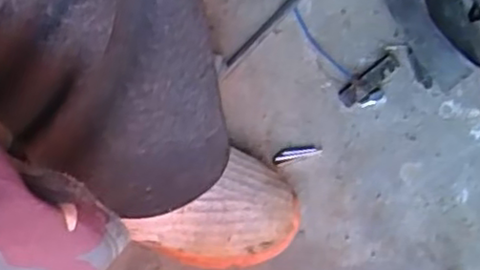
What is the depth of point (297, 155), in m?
0.640
